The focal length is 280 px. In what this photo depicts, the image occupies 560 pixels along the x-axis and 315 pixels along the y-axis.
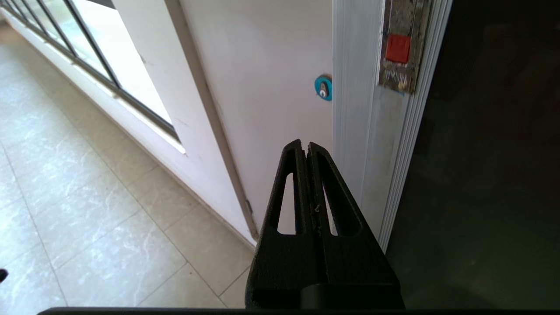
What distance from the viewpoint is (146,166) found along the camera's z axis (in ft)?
7.34

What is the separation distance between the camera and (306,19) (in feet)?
1.55

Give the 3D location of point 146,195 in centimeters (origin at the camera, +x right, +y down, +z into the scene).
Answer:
(-97.4, 27.5, 203.3)

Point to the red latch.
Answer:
[398, 48]

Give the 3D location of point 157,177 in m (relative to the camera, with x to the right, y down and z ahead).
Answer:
(-0.936, 0.156, 2.136)

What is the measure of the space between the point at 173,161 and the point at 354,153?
5.816ft

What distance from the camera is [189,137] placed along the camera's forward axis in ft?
4.15

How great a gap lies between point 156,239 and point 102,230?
422 millimetres

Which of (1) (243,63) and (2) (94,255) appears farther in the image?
(2) (94,255)

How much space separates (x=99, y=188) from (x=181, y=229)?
851 millimetres

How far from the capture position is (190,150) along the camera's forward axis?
138.1cm

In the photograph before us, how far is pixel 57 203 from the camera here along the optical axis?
6.892ft

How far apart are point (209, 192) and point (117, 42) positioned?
96.5cm

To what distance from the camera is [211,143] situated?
3.580 feet

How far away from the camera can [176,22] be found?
758mm

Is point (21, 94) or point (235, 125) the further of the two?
point (21, 94)

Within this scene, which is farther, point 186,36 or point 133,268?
point 133,268

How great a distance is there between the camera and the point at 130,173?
2.21 meters
